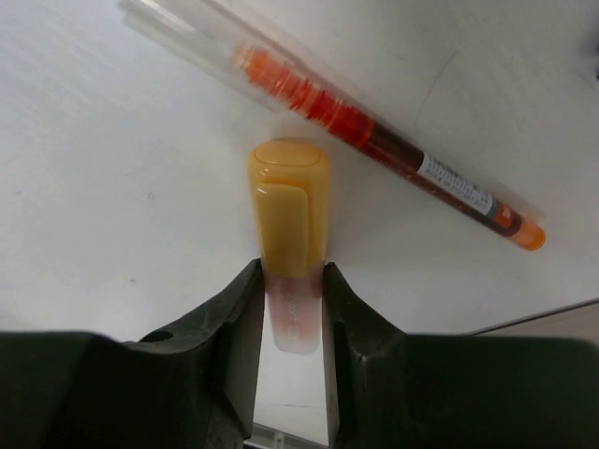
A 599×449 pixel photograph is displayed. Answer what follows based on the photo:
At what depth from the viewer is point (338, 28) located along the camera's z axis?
86mm

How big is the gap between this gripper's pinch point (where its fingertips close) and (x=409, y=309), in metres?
0.064

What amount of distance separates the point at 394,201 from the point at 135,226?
10.0 cm

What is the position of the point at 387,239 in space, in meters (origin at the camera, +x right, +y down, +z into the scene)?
(0.030, 0.007, 0.140)

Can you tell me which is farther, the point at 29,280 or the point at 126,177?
the point at 29,280

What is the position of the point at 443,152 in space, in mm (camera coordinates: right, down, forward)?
(41, -21, 110)

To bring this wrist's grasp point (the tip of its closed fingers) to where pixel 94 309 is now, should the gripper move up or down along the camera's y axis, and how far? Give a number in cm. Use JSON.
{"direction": "down", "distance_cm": 2.8}

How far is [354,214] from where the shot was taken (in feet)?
0.431

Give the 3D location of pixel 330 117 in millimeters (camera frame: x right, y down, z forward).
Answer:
(6, -27, 95)

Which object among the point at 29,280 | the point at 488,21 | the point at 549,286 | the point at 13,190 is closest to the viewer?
the point at 488,21

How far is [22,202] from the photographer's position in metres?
0.139

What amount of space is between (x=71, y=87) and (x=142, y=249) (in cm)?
7.2

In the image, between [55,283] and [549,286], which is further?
[55,283]

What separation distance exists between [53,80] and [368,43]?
0.086 meters

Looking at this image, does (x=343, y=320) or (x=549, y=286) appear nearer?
(x=343, y=320)

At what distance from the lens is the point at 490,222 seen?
4.64 inches

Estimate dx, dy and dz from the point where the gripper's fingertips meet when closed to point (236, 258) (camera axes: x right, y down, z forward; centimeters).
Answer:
(-2.4, -0.4, 0.6)

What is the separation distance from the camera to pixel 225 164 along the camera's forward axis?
4.67 inches

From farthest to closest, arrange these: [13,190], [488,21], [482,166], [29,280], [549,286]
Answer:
[29,280] → [549,286] → [13,190] → [482,166] → [488,21]

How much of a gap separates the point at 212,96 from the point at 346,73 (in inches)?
1.47

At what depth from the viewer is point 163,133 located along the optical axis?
0.365ft

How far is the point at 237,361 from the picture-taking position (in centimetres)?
8.8

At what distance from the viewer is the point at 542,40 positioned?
0.085m

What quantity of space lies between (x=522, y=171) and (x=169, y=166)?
0.112 m

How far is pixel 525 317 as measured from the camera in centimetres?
17.4

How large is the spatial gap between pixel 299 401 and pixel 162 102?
0.831ft

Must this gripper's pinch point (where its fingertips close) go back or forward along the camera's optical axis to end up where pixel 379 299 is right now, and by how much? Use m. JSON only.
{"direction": "forward", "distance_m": 0.022}
